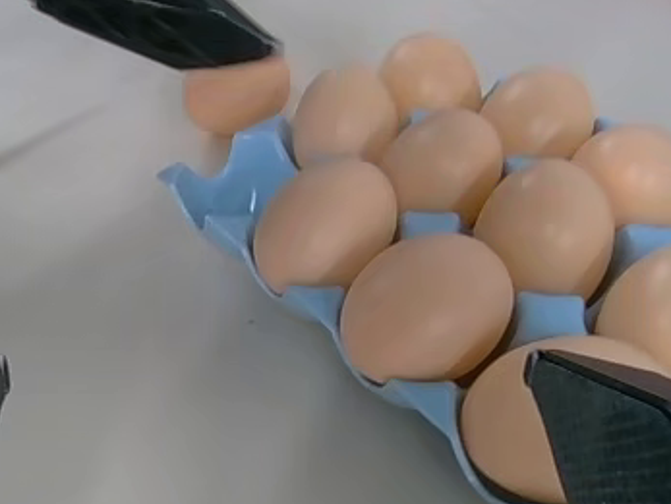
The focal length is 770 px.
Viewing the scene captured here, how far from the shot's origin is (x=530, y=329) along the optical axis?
20.7 cm

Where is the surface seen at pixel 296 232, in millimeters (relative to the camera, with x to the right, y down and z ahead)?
(-12, -6, 226)

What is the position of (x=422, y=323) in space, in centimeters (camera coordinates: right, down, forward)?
(2.1, 1.8, 19.7)

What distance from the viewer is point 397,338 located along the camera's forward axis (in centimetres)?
19.7

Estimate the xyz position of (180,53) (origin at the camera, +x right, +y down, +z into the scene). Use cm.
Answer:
(-4.3, -5.5, 21.3)

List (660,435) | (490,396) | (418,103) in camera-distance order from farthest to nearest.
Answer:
(418,103), (490,396), (660,435)

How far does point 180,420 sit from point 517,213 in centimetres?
11.5

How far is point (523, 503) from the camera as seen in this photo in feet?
0.577

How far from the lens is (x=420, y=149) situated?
25.7 cm

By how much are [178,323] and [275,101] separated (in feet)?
0.405

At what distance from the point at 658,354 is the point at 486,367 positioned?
0.134ft

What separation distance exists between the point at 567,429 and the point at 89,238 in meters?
0.228

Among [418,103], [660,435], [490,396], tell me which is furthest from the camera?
[418,103]

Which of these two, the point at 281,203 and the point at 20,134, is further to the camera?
the point at 20,134

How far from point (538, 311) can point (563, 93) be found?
0.351 ft

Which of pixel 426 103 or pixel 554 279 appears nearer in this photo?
pixel 554 279

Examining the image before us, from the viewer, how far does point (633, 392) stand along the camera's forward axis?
0.083 m

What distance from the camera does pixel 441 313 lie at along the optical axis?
7.77 inches

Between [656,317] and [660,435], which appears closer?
[660,435]

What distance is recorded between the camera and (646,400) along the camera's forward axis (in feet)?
0.264

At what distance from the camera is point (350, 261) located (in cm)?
22.6

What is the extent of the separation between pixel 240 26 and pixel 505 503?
0.446ft

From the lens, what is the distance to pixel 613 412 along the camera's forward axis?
8.6 centimetres
